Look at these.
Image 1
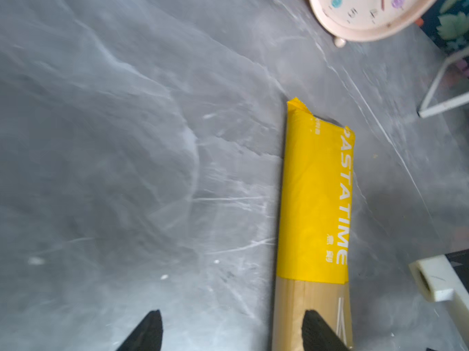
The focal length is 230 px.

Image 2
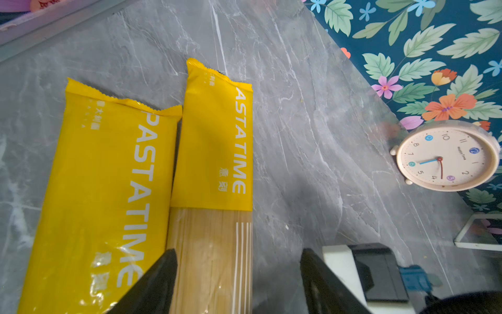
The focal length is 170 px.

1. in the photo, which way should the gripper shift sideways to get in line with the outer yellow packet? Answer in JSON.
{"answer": "left"}
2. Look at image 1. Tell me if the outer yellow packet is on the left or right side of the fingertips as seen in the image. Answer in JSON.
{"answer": "right"}
